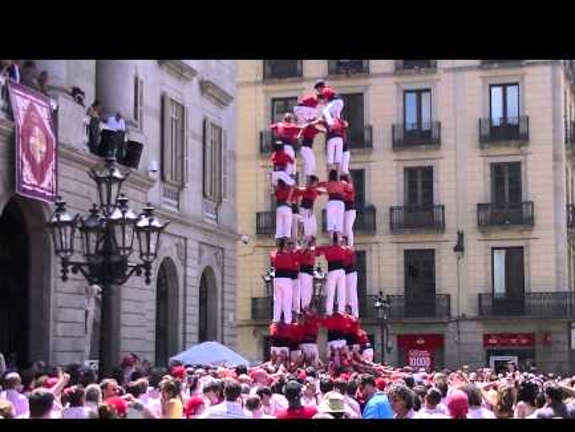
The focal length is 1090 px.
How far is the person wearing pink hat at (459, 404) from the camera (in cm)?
954.7
